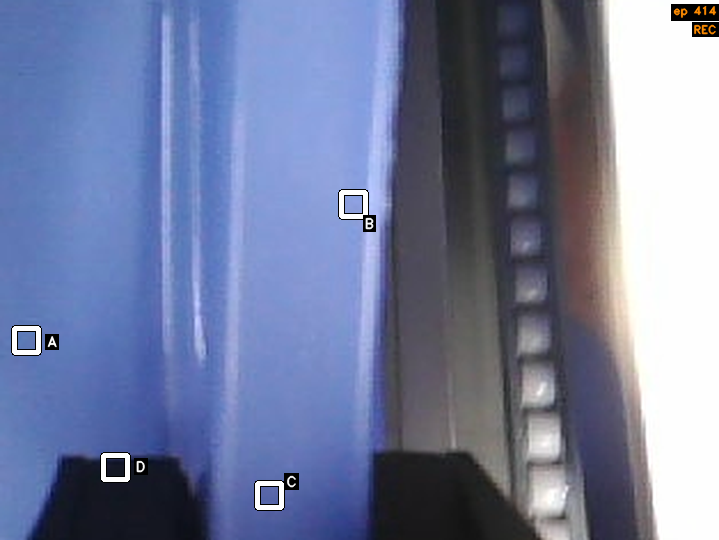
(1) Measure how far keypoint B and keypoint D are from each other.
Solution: My estimate is 3 cm.
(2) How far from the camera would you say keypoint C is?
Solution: Roughly 9 cm.
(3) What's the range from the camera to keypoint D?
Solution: It's about 10 cm away.
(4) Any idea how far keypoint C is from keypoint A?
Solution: About 12 cm.
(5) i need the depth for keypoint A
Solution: Looks like 20 cm.
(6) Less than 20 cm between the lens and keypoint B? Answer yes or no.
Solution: Yes
